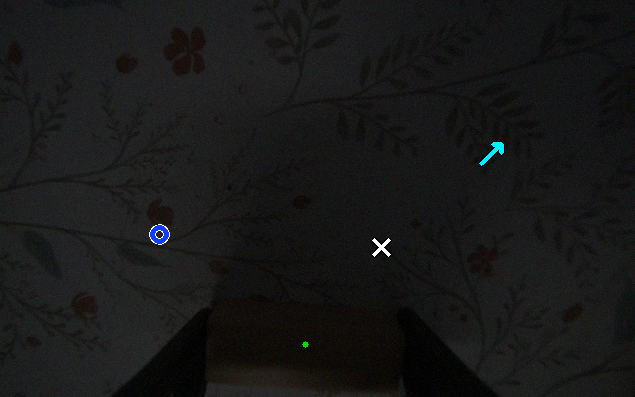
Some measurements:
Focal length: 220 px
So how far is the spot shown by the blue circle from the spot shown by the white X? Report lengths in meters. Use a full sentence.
Measured in 3D, the distance from the spot shown by the blue circle to the spot shown by the white X is 0.093 metres.
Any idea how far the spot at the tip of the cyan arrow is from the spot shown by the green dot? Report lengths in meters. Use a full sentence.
Measured point to point, the spot at the tip of the cyan arrow and the spot shown by the green dot are 0.105 metres apart.
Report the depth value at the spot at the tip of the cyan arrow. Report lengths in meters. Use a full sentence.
The spot at the tip of the cyan arrow is at a depth of 0.088 metres.
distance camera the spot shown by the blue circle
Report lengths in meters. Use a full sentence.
Relative to the camera, the spot shown by the blue circle sits at a depth of 0.093 metres.
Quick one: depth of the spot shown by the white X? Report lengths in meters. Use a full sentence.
The camera depth at the spot shown by the white X is 0.094 metres.
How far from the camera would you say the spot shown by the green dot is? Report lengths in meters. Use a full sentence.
The distance from the camera to the spot shown by the green dot is 0.082 metres.
